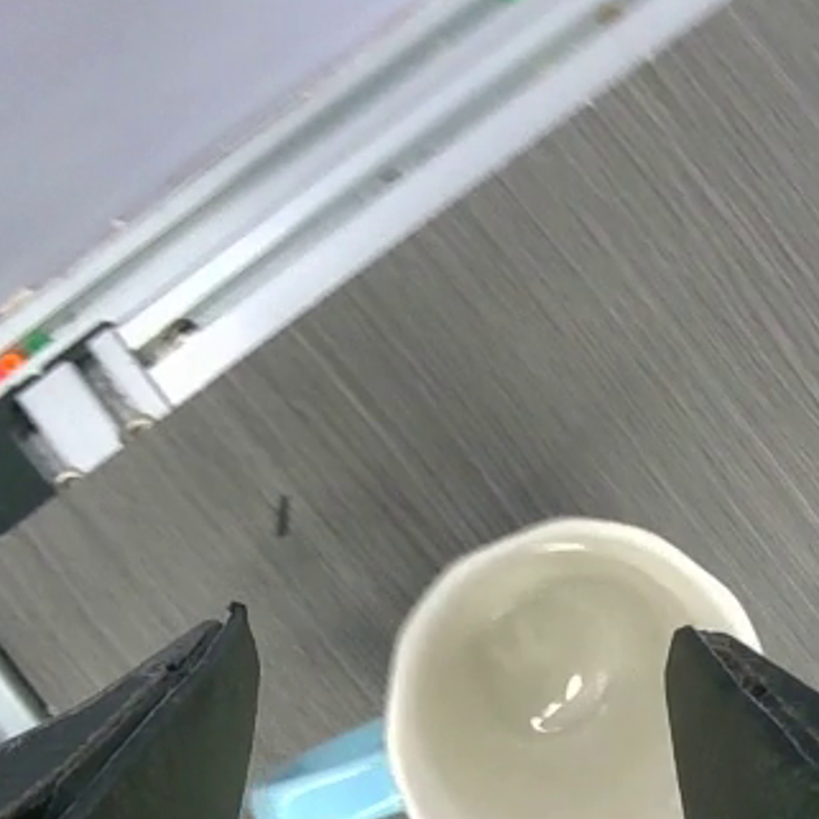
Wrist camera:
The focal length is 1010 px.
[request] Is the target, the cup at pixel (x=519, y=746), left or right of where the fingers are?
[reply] right
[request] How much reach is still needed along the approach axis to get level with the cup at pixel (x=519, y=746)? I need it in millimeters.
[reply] 65
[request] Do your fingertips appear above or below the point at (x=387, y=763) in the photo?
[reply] above
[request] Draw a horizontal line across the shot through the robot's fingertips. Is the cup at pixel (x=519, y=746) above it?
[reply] no
